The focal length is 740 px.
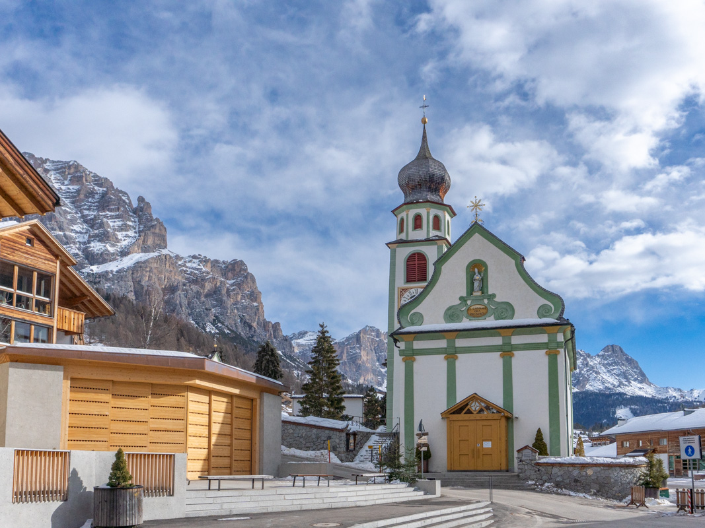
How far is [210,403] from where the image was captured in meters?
19.7

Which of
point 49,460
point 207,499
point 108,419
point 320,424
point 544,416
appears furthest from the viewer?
point 320,424

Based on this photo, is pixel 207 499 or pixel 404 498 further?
pixel 404 498

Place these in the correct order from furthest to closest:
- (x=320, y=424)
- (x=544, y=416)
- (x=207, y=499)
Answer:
(x=320, y=424), (x=544, y=416), (x=207, y=499)

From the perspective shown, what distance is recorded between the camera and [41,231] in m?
31.9

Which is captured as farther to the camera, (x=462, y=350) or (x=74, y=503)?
(x=462, y=350)

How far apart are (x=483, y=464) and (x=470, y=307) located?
7155mm

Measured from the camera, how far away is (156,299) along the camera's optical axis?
62.1 metres

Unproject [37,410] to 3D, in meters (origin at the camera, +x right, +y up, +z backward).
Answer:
(-7.04, -3.28, -16.79)

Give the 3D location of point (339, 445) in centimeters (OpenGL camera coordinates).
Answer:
(-62, -898, -3686)

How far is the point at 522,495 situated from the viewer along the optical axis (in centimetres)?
2511

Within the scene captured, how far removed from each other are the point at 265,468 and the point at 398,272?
27662 millimetres

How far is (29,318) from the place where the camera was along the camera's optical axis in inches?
1242

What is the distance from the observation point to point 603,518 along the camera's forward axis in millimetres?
19409

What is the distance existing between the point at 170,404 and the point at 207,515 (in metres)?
4.90

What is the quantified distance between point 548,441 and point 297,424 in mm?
13039

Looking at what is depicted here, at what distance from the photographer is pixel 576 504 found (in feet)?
76.5

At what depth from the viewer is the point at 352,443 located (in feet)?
121

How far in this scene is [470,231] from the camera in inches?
1406

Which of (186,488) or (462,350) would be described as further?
(462,350)

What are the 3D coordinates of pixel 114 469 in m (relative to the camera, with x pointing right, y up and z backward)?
(-3.78, -3.27, -11.89)

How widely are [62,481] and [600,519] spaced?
1352cm

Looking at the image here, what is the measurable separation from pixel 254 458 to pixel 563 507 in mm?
9225
